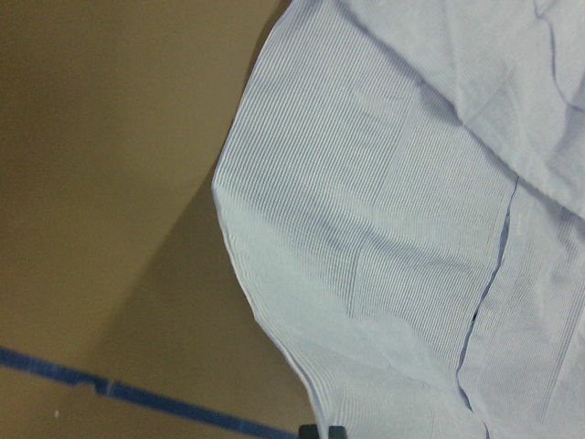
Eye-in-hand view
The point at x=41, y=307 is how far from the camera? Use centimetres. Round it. Roughly 27 centimetres
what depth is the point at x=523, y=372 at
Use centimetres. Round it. Roughly 39 centimetres
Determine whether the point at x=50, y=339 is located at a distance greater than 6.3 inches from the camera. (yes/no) Yes
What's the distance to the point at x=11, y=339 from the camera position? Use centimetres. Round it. Roughly 26 centimetres
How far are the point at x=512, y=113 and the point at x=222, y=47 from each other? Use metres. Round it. Roughly 0.27 metres
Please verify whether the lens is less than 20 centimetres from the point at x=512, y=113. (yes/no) No
